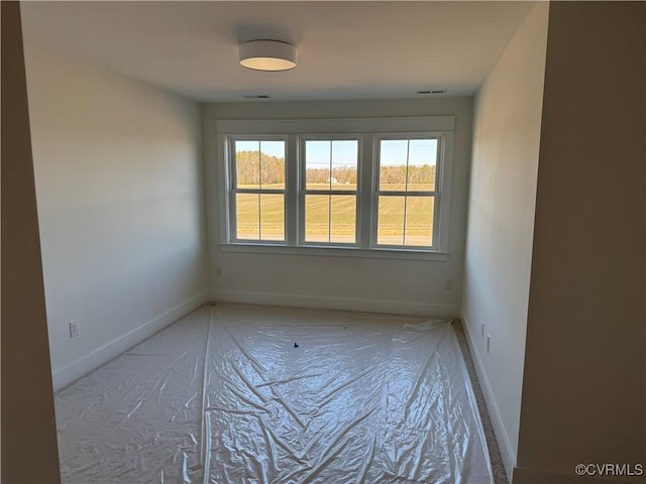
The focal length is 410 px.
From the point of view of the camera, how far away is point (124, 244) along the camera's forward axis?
3.46 meters

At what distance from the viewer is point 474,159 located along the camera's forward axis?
3822 millimetres

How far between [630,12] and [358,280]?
3.34 metres

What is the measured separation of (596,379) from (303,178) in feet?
11.1

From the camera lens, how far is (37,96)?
2.60 meters

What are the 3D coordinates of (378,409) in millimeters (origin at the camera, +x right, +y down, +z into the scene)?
(359, 1095, 2654)

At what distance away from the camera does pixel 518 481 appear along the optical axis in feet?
6.45

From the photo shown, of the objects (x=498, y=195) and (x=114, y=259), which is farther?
(x=114, y=259)

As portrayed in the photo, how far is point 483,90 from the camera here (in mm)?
3418

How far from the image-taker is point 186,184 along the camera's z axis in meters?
4.38

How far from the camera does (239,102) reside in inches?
177

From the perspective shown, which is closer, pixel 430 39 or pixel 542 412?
pixel 542 412

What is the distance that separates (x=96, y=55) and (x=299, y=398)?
274cm

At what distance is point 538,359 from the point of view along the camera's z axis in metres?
1.88

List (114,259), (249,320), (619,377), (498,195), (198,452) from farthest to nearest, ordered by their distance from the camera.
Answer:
(249,320) > (114,259) > (498,195) > (198,452) > (619,377)

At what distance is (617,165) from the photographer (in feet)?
5.60

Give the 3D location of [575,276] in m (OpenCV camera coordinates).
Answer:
(1.12, 0.15, 1.81)

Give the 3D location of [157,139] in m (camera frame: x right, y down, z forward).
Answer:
(-1.55, -0.96, 3.84)

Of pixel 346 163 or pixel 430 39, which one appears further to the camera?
pixel 346 163

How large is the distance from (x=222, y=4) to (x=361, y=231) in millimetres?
2926

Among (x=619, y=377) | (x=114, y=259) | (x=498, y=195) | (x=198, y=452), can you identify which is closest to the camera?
(x=619, y=377)

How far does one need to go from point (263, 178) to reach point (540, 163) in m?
3.37

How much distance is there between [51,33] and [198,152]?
7.36 feet
